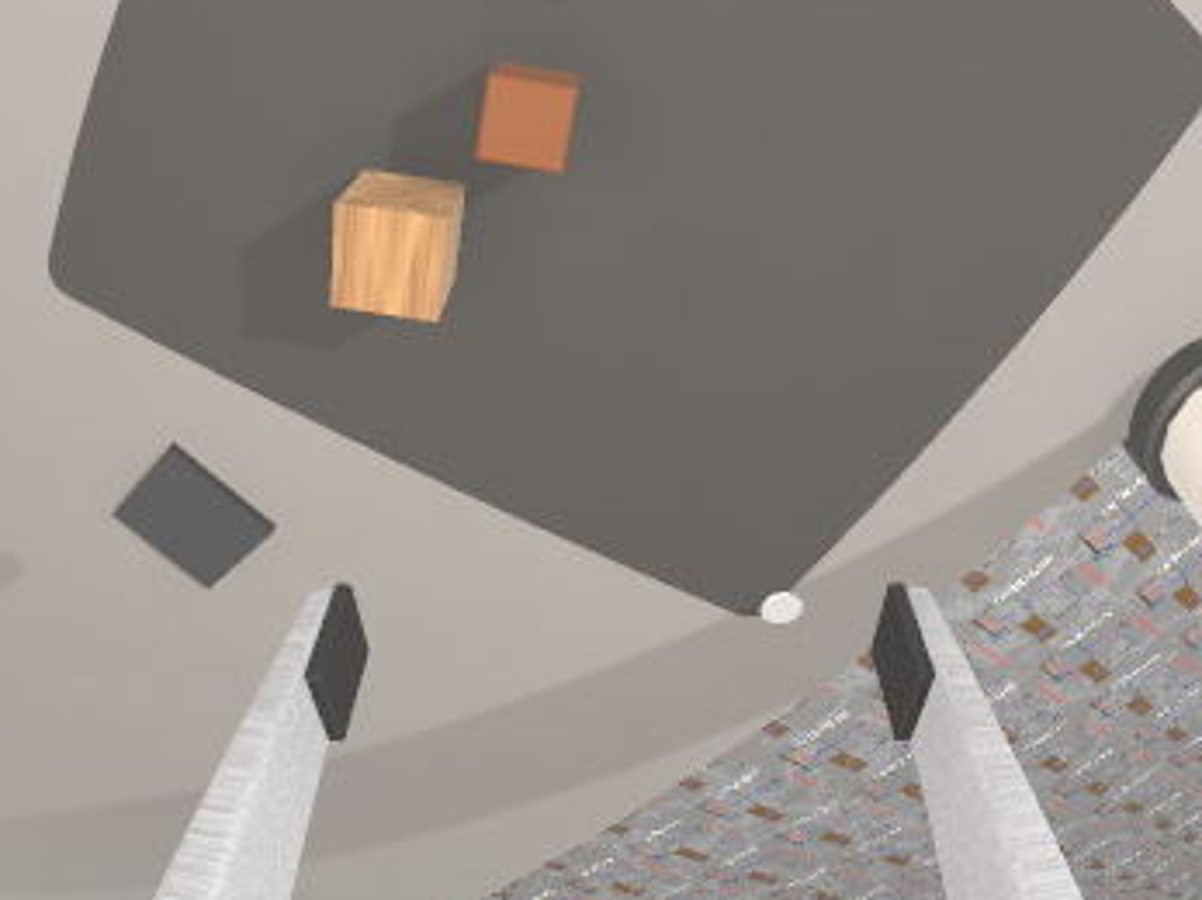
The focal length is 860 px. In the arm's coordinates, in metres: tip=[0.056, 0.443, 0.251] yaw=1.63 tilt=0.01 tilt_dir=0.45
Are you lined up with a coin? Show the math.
Coin: at (781, 607)
Spot straight below the gripper: (614, 144)
Gap right in the image ≈ 0.085 m
Gap up in the image ≈ -0.235 m
Image right, in the arm's axes = (cos(yaw), sin(yaw)) = (cos(1.63), sin(1.63)) = (-0.059, 0.998)
Image up, in the arm's axes = (-sin(yaw), cos(yaw)) = (-0.998, -0.059)
Move = gap right * image right + gap up * image up = 0.085 * (-0.059, 0.998) + (-0.235) * (-0.998, -0.059) = (0.230, 0.099) m
Goal = tip + move = (0.056, 0.443) + (0.230, 0.099) = (0.286, 0.542) m
Length of the move = sqrt(0.230^2 + 0.099^2) = 0.250 m
Lined up (within 0.02 m)? 0.250 >= 0.02, so no
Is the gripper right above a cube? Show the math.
Cube: at (396, 244)
Spot straight below the gripper: (614, 144)
Gap right in the image ≈ -0.074 m
Gap up in the image ≈ -0.023 m
Image right, in the arm's axes = (cos(yaw), sin(yaw)) = (cos(1.63), sin(1.63)) = (-0.059, 0.998)
Image up, in the arm's axes = (-sin(yaw), cos(yaw)) = (-0.998, -0.059)
Move = gap right * image right + gap up * image up = -0.074 * (-0.059, 0.998) + (-0.023) * (-0.998, -0.059) = (0.027, -0.072) m
Goal = tip + move = (0.056, 0.443) + (0.027, -0.072) = (0.083, 0.371) m
Length of the move = sqrt(0.027^2 + (-0.072)^2) = 0.077 m
Lined up (within 0.02 m)? 0.077 >= 0.02, so no
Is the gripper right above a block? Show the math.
Block: at (528, 115)
Spot straight below the gripper: (614, 144)
Gap right in the image ≈ -0.028 m
Gap up in the image ≈ 0.019 m
Image right, in the arm's axes = (cos(yaw), sin(yaw)) = (cos(1.63), sin(1.63)) = (-0.059, 0.998)
Image up, in the arm's axes = (-sin(yaw), cos(yaw)) = (-0.998, -0.059)
Move = gap right * image right + gap up * image up = -0.028 * (-0.059, 0.998) + 0.019 * (-0.998, -0.059) = (-0.017, -0.029) m
Goal = tip + move = (0.056, 0.443) + (-0.017, -0.029) = (0.039, 0.414) m
Length of the move = sqrt((-0.017)^2 + (-0.029)^2) = 0.034 m
Lined up (within 0.02 m)? 0.034 >= 0.02, so no
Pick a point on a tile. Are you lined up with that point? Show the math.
Tile: at (192, 517)
Spot straight below the gripper: (614, 144)
Gap right in the image ≈ -0.213 m
Gap up in the image ≈ -0.176 m
Image right, in the arm's axes = (cos(yaw), sin(yaw)) = (cos(1.63), sin(1.63)) = (-0.059, 0.998)
Image up, in the arm's axes = (-sin(yaw), cos(yaw)) = (-0.998, -0.059)
Move = gap right * image right + gap up * image up = -0.213 * (-0.059, 0.998) + (-0.176) * (-0.998, -0.059) = (0.188, -0.202) m
Goal = tip + move = (0.056, 0.443) + (0.188, -0.202) = (0.244, 0.241) m
Length of the move = sqrt(0.188^2 + (-0.202)^2) = 0.276 m
Lined up (within 0.02 m)? 0.276 >= 0.02, so no
